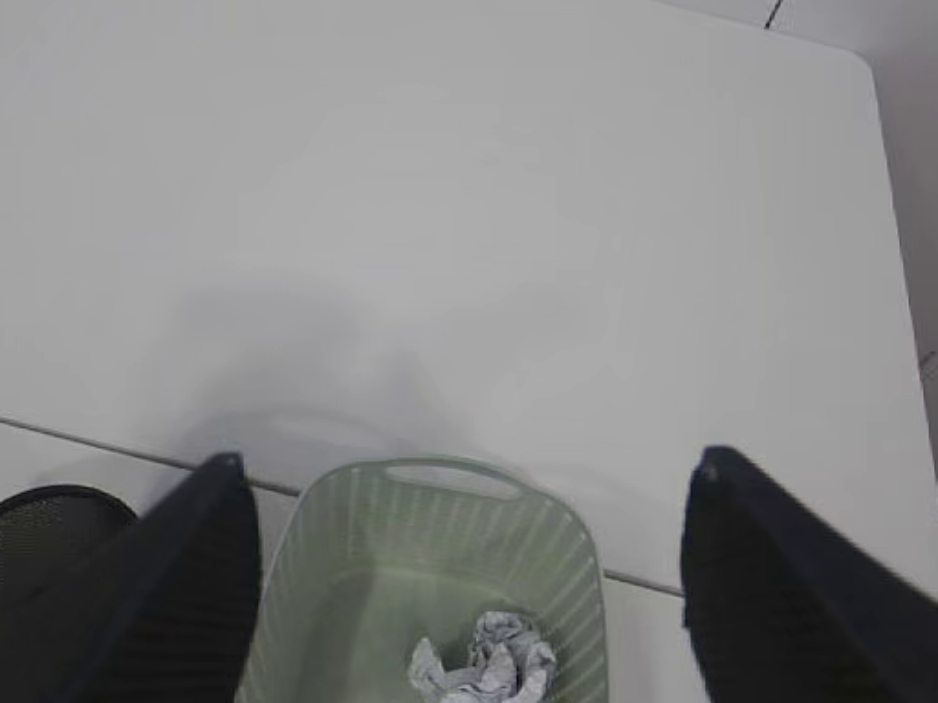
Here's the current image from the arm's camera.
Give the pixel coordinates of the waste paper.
<482, 680>
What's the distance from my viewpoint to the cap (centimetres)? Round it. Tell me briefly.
I'd need a view that shows the cap, and this one doesn't.
